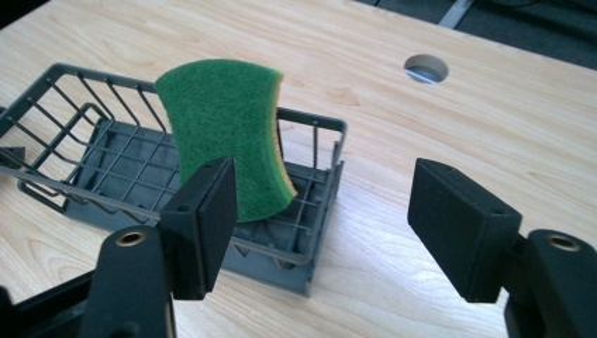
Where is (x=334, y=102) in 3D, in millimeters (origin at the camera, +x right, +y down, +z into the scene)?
(40, -73, 338)

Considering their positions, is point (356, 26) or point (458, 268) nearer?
point (458, 268)

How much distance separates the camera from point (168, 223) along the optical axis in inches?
2.78

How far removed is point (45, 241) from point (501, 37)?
1.713 metres

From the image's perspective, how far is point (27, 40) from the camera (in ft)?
1.348

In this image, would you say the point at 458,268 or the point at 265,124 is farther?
the point at 265,124

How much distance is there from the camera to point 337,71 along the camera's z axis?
36.2cm

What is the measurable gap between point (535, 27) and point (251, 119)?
175.7cm

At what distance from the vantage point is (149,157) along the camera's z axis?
0.857 feet

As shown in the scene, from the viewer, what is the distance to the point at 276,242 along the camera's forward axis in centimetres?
22.6

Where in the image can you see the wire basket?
[86, 175]

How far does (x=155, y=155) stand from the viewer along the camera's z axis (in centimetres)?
26.7

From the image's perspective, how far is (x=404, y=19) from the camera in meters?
0.407

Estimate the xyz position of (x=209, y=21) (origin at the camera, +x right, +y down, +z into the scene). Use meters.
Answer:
(-0.122, -0.201, 0.418)

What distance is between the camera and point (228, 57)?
1.249ft

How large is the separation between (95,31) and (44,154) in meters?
0.261

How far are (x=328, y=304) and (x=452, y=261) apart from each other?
0.173 metres
